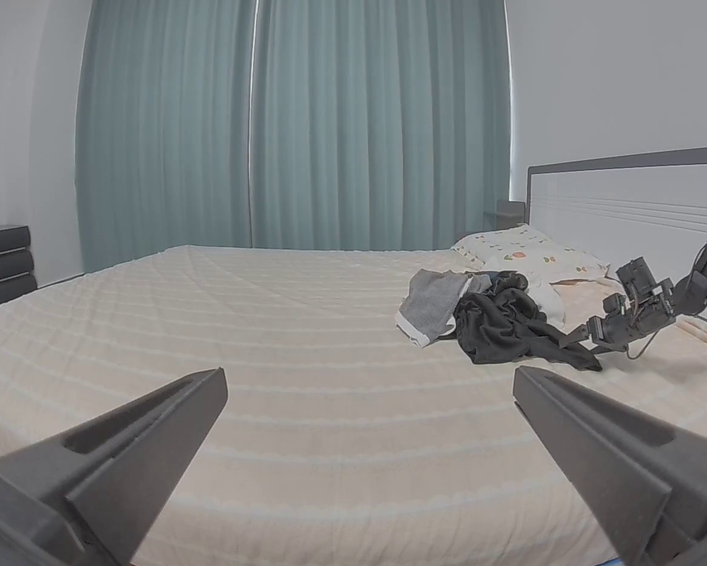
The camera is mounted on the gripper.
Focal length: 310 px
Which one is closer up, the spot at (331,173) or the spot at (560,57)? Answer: The spot at (560,57)
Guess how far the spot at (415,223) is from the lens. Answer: 1947mm
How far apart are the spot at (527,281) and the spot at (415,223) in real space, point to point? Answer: 1270mm
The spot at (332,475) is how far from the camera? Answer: 368mm
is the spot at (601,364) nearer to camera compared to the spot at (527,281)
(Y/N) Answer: Y
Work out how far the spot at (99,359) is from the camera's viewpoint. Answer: 557mm
